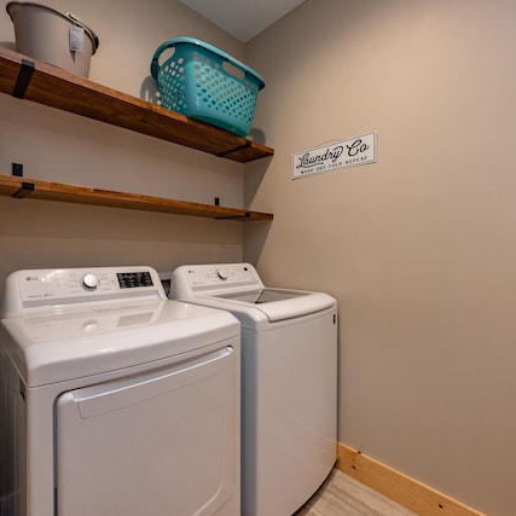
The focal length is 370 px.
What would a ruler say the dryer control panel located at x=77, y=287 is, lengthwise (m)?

Approx. 0.62 meters

